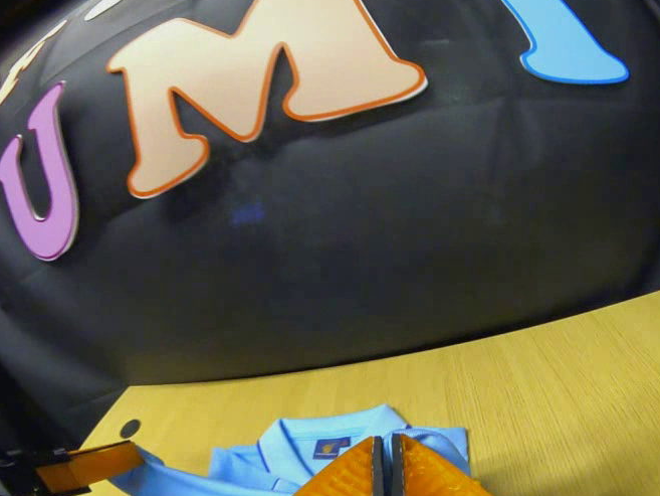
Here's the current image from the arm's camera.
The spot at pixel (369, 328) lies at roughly 0.376 m from the camera.
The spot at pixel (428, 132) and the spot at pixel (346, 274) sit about 0.192 m from each other.
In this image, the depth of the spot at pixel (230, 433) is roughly 0.334 m.
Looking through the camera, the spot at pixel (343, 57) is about 0.278 m away.
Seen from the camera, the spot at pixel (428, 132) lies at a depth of 0.290 m.
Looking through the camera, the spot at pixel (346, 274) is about 0.352 m away.
